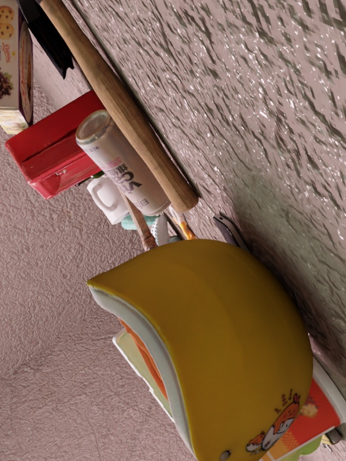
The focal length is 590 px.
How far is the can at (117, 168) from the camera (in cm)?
69.1
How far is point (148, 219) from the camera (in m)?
1.177
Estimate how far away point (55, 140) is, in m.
0.832
